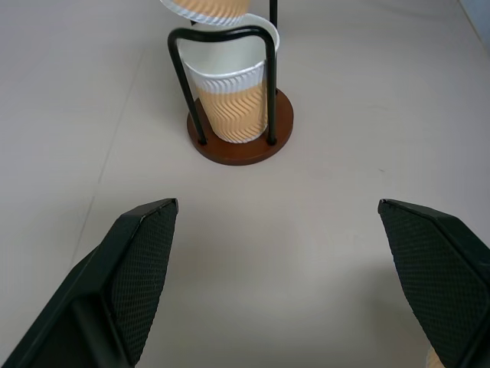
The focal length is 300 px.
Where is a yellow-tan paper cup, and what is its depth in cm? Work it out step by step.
Pixel: (208, 11)
Endpoints: (175, 13), (246, 13)
Apparent size = 246 - 175 = 71 px
True size ≈ 4.3 cm
Depth = focal length · true size / apparent size = 300 · 4.3 / 71 = 18.2 cm
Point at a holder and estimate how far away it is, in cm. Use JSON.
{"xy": [223, 152], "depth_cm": 27.2}
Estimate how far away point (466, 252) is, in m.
0.065
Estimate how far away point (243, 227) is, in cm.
24.5
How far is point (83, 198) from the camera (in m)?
0.269
